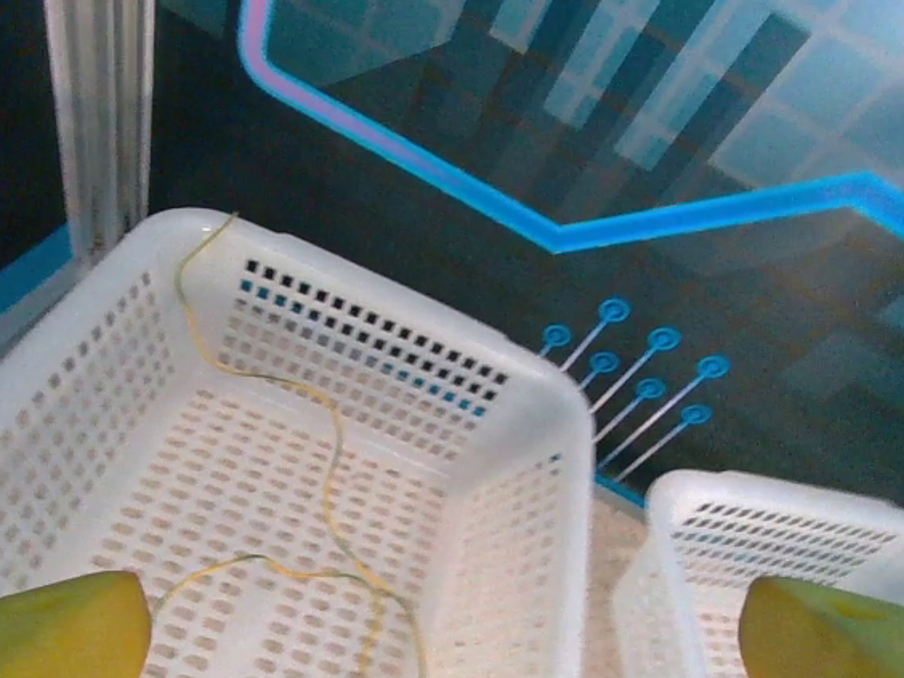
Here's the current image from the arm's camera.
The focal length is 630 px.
**What's the straight-line gap from fingertip to the white basket @ (106, 449)? Report lengths in inches.**
11.1

